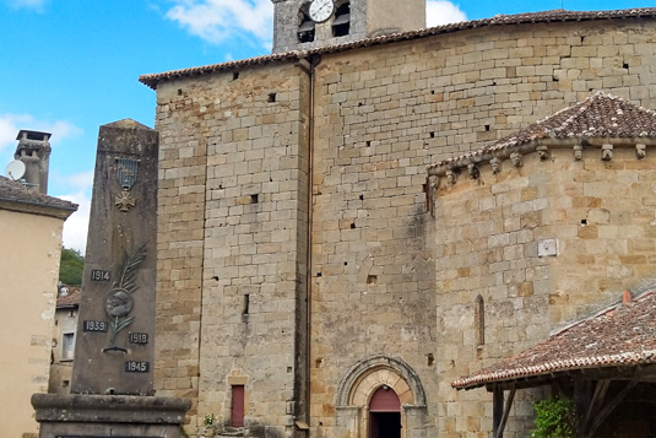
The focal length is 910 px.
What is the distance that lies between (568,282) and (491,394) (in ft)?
8.26

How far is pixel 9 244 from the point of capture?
1772 centimetres

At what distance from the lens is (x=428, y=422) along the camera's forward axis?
19485mm

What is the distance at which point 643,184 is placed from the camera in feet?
51.0

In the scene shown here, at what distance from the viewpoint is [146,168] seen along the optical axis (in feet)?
26.7

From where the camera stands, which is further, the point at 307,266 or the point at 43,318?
the point at 307,266

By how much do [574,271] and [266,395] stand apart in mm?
8739

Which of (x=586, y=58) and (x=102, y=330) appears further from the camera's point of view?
(x=586, y=58)

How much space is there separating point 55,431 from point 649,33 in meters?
16.9

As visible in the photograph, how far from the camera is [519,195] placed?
16.1 meters

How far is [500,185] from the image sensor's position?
1650cm

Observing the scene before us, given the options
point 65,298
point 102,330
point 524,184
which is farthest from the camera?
point 65,298

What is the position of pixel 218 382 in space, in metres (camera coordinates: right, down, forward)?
(-2.61, 3.91, 21.86)

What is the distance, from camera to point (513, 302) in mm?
15819

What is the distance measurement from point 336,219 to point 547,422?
10.4m

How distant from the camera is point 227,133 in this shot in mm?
23432

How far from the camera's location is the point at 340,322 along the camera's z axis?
70.1 ft

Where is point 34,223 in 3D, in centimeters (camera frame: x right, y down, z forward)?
(-570, 10, 1799)

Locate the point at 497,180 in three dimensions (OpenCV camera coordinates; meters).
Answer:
(3.09, -0.69, 16.60)

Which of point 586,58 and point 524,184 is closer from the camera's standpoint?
point 524,184

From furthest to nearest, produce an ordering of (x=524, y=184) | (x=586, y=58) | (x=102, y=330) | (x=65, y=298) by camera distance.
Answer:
(x=65, y=298) > (x=586, y=58) > (x=524, y=184) > (x=102, y=330)

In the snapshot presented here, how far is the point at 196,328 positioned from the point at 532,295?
9879 mm

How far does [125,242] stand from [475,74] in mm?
14394
